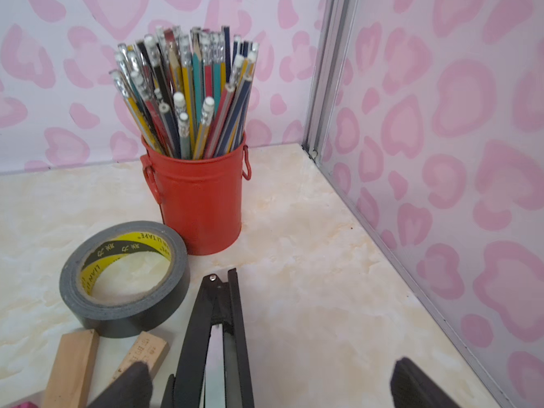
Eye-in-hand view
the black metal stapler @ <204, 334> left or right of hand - Left.
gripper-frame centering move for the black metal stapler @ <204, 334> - Left 52 millimetres and down 90 millimetres.
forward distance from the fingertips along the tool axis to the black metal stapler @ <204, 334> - 98 millimetres.
